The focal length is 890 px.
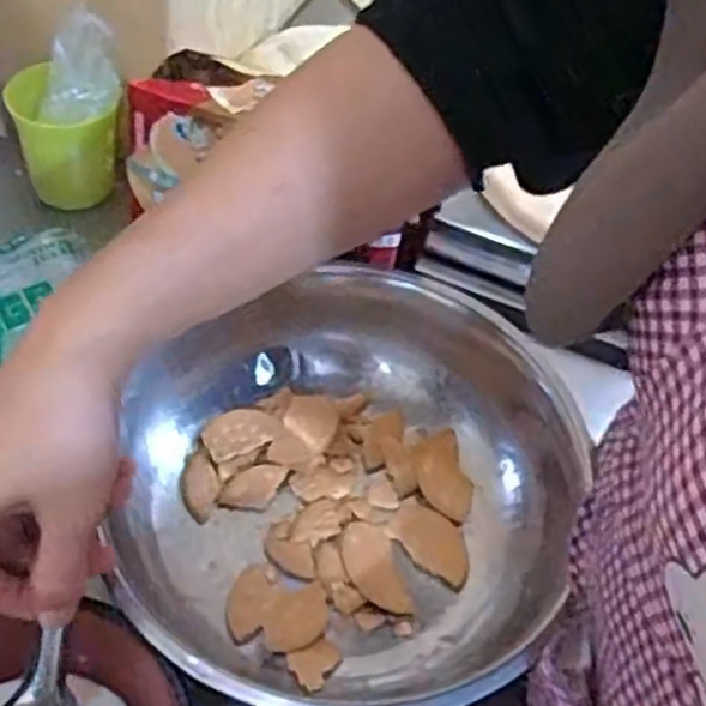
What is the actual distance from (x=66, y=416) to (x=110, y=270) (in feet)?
0.18

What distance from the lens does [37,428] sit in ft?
1.06

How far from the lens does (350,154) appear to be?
33.5cm

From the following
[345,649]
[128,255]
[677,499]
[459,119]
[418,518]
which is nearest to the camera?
[677,499]

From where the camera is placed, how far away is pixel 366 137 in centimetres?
33.2

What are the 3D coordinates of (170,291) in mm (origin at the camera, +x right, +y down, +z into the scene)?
(-69, -23, 332)

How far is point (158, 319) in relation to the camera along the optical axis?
1.100ft

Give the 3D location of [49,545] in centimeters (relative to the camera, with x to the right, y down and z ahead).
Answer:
(-11.6, 7.4, 34.0)

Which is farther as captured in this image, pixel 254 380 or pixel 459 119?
pixel 254 380

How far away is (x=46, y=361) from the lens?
1.068ft

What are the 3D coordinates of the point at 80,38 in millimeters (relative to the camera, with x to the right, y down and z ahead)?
(-180, -208, 571)

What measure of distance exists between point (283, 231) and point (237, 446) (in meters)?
0.22

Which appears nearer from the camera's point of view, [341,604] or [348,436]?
[341,604]

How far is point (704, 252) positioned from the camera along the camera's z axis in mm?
223

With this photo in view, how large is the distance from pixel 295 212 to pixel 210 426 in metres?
0.23

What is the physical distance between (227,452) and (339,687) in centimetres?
14.8

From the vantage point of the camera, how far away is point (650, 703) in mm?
343

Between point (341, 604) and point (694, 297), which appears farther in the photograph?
point (341, 604)

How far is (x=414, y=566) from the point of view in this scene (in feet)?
1.66

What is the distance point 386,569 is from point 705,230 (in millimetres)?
326

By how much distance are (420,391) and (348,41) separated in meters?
0.25

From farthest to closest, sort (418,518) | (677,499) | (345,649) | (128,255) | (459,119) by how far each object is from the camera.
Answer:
(418,518)
(345,649)
(459,119)
(128,255)
(677,499)

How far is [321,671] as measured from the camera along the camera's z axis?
461mm
